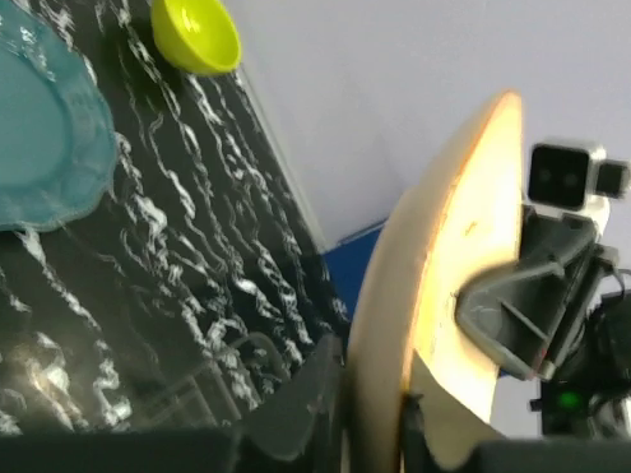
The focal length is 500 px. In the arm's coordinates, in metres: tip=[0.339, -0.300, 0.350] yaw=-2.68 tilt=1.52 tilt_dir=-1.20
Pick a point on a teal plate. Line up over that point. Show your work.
Teal plate: pixel (42, 135)
Going straight down, the gripper lands: left of the picture
Gap right in the picture ≈ -0.031 m (as if seen from straight overhead; perspective puts the point's pixel right of the landing spot)
Gap up in the picture ≈ 0.266 m
Picture right, in the arm's axes = (cos(yaw), sin(yaw)) = (cos(-2.68), sin(-2.68)) = (-0.895, -0.445)
Picture up, in the arm's axes = (-sin(yaw), cos(yaw)) = (0.445, -0.895)
Move = gap right * picture right + gap up * picture up = -0.031 * (-0.895, -0.445) + 0.266 * (0.445, -0.895) = (0.146, -0.224) m
New position = tip + move = (0.339, -0.300) + (0.146, -0.224) = (0.485, -0.524) m
Distance to move = sqrt(0.146^2 + (-0.224)^2) = 0.267 m
Lined up before moving (within 0.02 m)? 0.267 >= 0.02, so no
